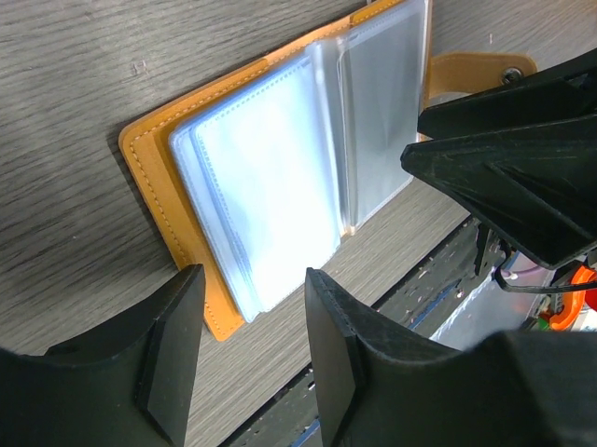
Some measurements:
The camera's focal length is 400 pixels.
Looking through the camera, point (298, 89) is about 14.8 cm away.
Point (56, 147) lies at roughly 10.2 cm from the camera.
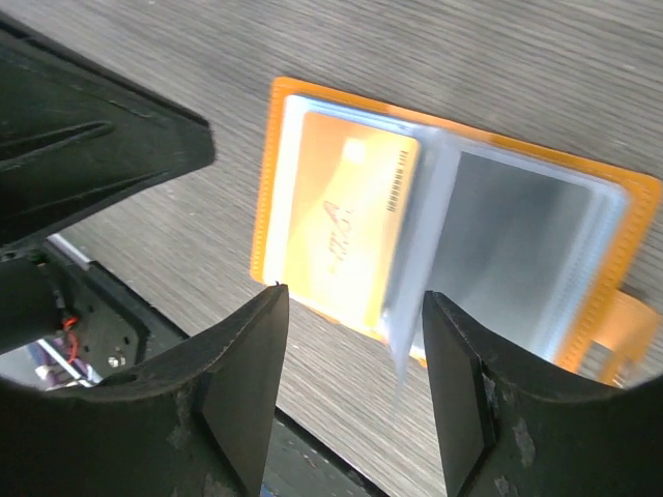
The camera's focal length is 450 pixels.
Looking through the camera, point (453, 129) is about 16.9 cm away.
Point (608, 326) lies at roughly 15.3 cm from the camera.
